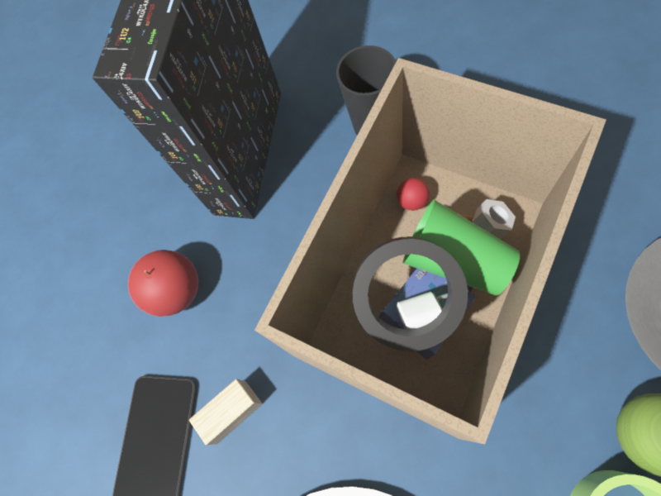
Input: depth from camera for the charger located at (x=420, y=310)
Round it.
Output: 48 cm.
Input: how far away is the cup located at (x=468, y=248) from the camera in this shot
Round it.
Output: 47 cm.
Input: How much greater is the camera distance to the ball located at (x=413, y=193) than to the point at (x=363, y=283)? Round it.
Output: 13 cm.
